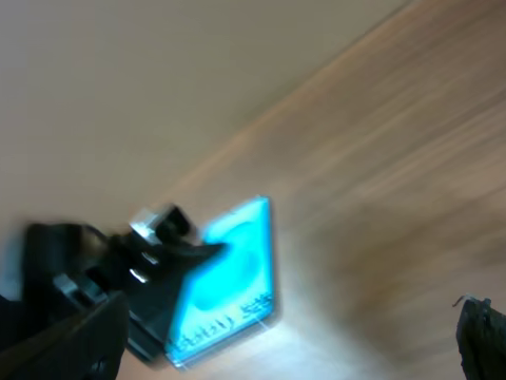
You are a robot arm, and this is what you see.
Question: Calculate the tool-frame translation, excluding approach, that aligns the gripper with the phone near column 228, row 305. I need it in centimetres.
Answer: left 3.8, then down 7.2

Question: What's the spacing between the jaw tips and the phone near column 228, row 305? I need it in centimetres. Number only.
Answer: 11.4

